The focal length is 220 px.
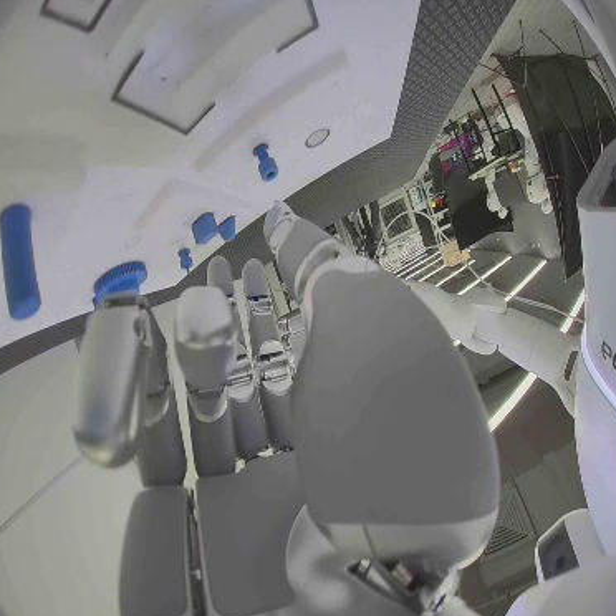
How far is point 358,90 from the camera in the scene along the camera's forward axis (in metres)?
0.131

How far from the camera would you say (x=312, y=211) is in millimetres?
416

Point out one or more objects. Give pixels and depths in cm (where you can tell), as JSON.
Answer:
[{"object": "blue gear", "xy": [123, 277], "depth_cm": 18.1}, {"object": "blue cylinder", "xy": [17, 260]}]

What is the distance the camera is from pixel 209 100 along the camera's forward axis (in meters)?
0.073

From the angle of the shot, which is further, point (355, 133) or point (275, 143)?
point (355, 133)

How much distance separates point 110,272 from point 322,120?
0.226m

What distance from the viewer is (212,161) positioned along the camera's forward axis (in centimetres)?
13.3

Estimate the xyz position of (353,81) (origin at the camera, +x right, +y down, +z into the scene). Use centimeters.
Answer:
(3.0, -12.4, 12.2)

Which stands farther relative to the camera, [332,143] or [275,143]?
[332,143]

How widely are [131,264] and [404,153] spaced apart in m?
0.407

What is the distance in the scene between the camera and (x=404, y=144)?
287 mm

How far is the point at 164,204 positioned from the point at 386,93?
0.627 feet

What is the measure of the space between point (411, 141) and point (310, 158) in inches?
7.66

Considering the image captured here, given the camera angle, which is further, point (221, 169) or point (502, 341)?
point (502, 341)

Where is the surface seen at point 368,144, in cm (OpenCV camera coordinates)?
(7.1, -15.5, 23.3)

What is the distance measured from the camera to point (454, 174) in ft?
6.352

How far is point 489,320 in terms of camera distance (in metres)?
0.379

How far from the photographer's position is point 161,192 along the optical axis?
5.12 inches
